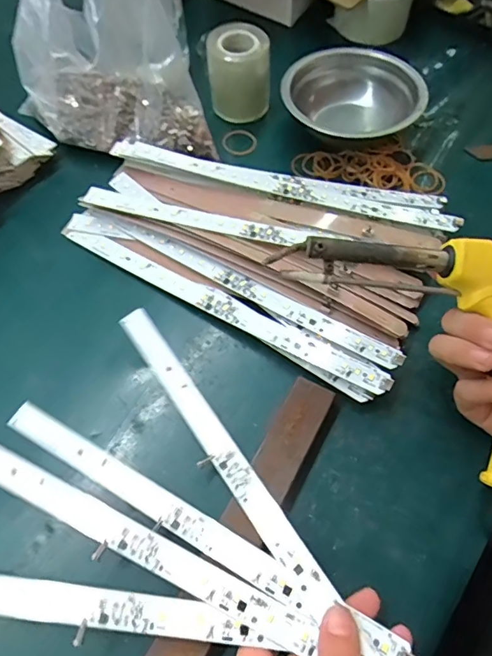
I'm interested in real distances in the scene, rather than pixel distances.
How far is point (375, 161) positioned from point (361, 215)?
0.248 feet

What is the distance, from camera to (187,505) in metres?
0.295

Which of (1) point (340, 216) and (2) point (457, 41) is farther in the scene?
(2) point (457, 41)

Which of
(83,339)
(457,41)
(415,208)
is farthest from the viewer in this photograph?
(457,41)

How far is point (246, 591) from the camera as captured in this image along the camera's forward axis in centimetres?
26.1

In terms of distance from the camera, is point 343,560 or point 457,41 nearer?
point 343,560

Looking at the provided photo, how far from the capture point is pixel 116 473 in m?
0.314

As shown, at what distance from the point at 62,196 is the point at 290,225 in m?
0.210

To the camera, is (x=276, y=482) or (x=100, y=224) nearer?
(x=276, y=482)

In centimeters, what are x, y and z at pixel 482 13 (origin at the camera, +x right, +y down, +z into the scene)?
(27.6, -36.6, 54.6)

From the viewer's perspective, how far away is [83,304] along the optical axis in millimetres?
383

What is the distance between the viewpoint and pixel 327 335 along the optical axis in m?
0.347

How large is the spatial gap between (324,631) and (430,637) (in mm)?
82

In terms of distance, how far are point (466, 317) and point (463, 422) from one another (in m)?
0.084

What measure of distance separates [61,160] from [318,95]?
259 mm

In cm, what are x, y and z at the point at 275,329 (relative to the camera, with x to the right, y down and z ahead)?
(2.2, 0.1, 35.1)

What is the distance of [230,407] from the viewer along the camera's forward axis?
1.110 ft

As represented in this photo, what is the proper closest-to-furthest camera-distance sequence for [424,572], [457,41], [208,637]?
[208,637] → [424,572] → [457,41]

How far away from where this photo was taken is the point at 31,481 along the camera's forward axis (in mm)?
298

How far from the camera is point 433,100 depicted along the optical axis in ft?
1.834

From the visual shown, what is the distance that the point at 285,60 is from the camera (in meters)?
0.590

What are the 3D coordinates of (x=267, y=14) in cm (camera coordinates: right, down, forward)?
(2.6, -37.5, 57.2)

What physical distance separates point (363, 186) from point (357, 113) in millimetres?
110
